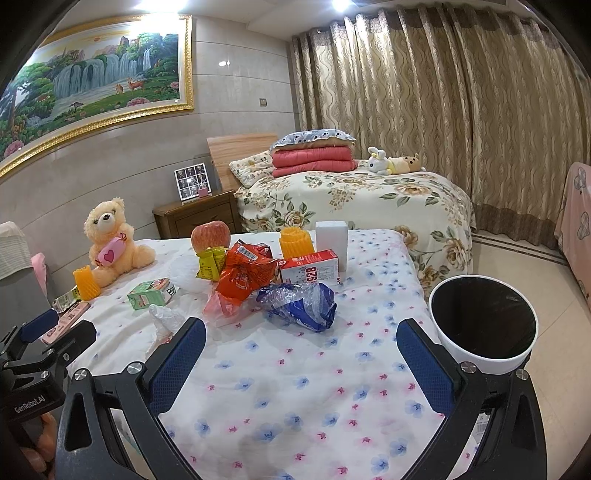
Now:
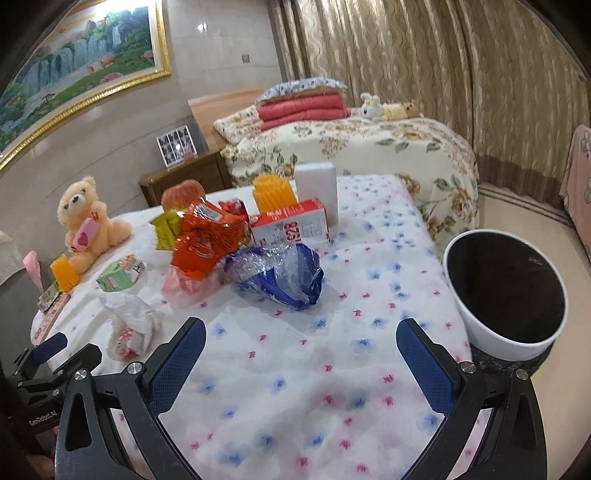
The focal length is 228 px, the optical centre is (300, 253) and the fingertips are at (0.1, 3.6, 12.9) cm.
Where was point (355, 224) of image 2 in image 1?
[359, 271]
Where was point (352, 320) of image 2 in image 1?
[356, 340]
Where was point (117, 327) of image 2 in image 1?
[162, 335]
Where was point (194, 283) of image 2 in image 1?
[233, 308]
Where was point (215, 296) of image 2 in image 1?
[247, 320]
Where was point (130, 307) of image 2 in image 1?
[177, 320]
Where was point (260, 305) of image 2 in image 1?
[286, 328]
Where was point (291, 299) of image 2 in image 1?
[314, 322]
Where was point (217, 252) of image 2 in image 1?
[251, 285]
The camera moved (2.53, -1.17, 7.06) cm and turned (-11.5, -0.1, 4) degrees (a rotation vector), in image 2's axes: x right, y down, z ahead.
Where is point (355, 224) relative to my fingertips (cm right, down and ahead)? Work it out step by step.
Same point in image 1: (359, 271)
Lens distortion: small
With the camera's turn undone = (359, 271) rotated by (11.5, 0.1, -4) degrees = (359, 221)
Parallax in x = 359 - 355 = 4 px, too small to triangulate
Estimated depth: about 28.1 cm
Right of the camera: about 6.9 cm
Down from the camera: about -3.7 cm
Offset = (right, down, depth) - fingertips = (6.9, -3.7, 28.1) - (0.1, 3.6, 12.9) = (6.8, -7.3, 15.2) cm
Between the fingers? no
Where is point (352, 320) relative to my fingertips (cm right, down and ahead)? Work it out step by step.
Same point in image 1: (356, 340)
Lens distortion: too large to triangulate
Estimated depth: about 17.8 cm
Right of the camera: about 4.2 cm
Down from the camera: about 5.5 cm
Offset = (right, down, depth) - fingertips = (4.2, 5.5, 17.8) - (0.1, 3.6, 12.9) = (4.1, 1.9, 4.9) cm
Between the fingers? no
